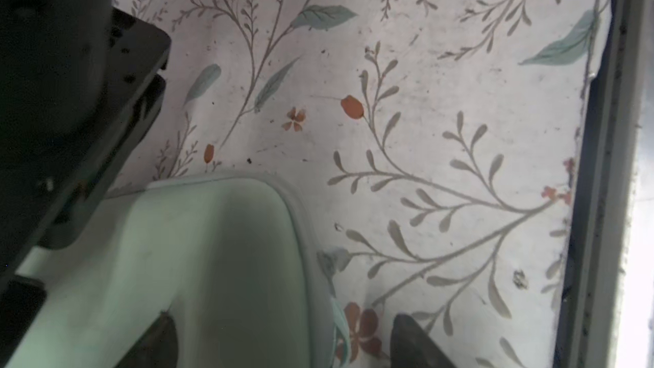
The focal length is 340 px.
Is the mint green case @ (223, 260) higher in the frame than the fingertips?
yes
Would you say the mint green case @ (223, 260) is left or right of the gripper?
left
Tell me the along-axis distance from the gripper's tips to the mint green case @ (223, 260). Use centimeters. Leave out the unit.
2.1
